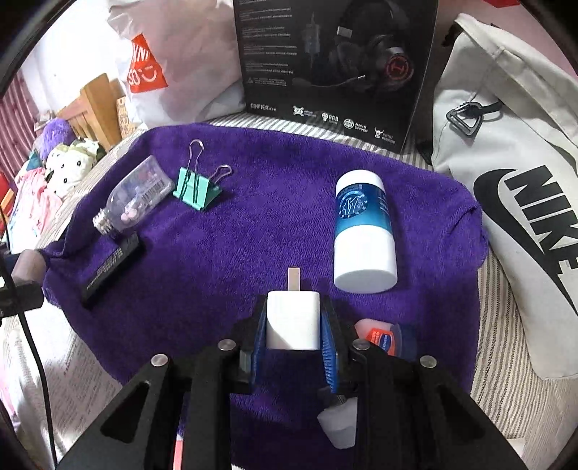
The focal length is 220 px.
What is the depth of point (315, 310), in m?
0.102
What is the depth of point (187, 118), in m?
0.244
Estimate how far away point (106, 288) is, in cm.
13.1
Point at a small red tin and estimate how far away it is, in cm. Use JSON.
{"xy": [385, 338], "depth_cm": 9.8}
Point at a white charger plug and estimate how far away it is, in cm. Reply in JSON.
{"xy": [293, 320], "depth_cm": 9.9}
